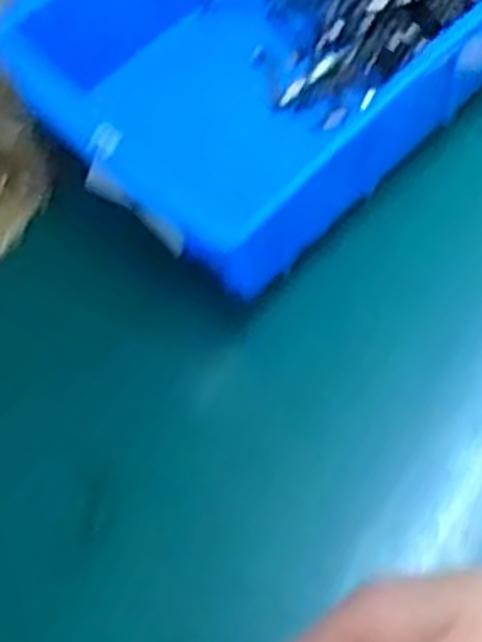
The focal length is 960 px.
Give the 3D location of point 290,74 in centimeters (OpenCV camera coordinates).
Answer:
(2.2, -10.5, 40.9)

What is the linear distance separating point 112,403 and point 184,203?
0.085m

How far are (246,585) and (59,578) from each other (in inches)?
2.63

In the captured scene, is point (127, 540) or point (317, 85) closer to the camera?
point (127, 540)

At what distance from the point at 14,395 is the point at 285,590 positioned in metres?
0.128

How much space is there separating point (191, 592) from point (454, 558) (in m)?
0.096

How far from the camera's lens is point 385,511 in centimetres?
35.6

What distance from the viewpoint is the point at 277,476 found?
1.198 feet

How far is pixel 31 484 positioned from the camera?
0.369m

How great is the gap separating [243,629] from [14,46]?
0.226 metres

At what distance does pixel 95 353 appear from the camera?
1.260 feet

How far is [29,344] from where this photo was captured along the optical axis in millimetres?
387

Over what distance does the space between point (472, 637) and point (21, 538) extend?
0.196 meters

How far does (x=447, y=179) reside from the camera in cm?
38.9

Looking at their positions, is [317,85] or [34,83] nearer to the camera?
[34,83]

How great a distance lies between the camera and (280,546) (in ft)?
1.172

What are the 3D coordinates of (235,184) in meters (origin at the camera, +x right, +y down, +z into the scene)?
(-0.002, -0.052, 0.367)

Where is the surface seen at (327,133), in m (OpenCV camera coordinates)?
(0.036, -0.078, 0.397)

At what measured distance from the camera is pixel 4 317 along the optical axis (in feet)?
1.282

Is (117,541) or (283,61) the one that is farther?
(283,61)

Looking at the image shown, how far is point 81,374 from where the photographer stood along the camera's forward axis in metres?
0.383
